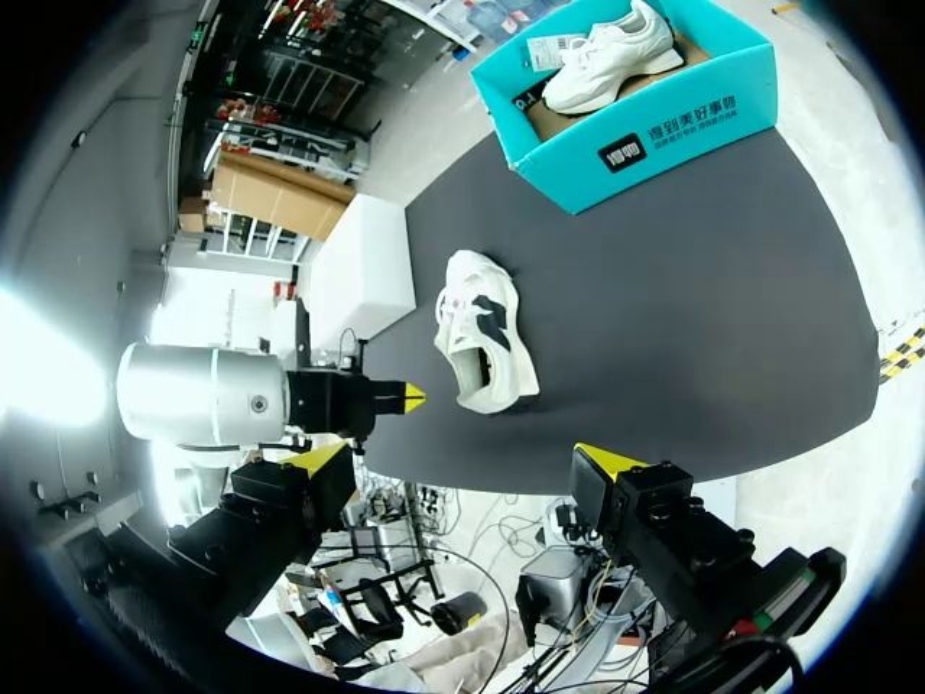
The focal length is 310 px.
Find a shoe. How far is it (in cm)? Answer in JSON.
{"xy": [480, 343], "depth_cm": 43.2}
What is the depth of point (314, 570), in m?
1.570
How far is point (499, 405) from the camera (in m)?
0.431
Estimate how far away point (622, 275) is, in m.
0.370
